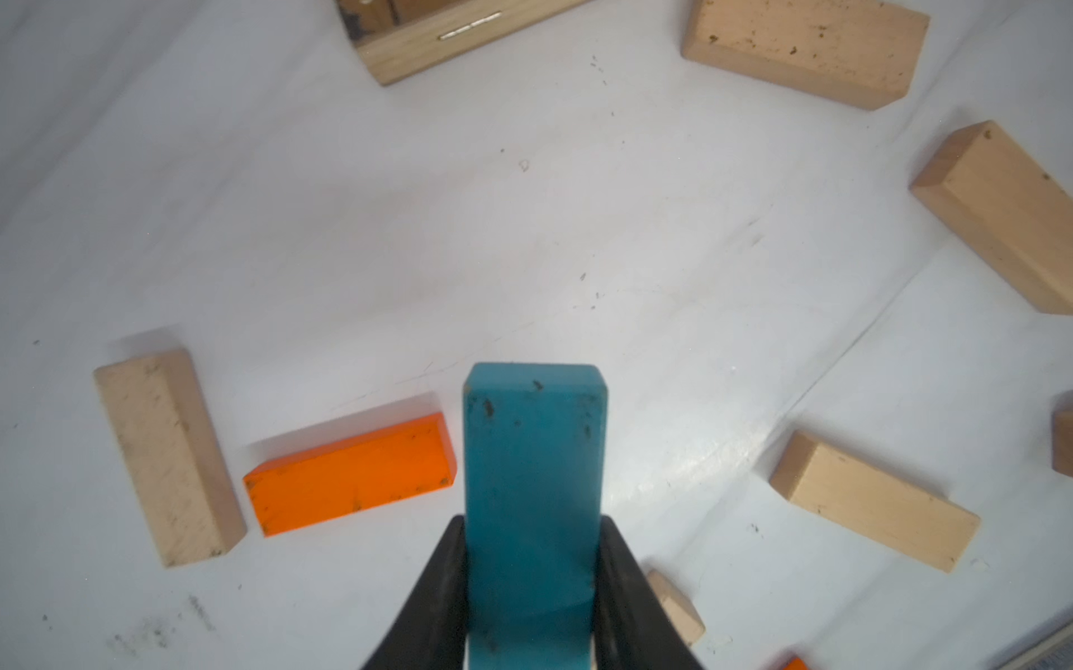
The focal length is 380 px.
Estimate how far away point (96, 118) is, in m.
0.157
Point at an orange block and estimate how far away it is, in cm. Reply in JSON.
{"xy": [393, 464], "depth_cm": 16.4}
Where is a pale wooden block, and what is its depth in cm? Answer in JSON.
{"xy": [840, 49], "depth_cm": 14.4}
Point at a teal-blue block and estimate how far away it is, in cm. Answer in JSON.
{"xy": [534, 408], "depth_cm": 7.6}
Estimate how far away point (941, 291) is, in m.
0.173
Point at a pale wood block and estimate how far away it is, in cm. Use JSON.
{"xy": [151, 394], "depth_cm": 15.9}
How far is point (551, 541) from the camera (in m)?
0.079
